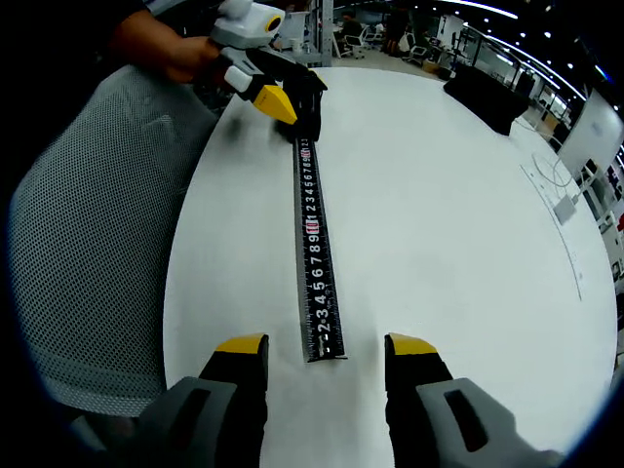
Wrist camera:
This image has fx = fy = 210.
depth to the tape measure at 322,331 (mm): 126
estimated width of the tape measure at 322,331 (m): 0.024
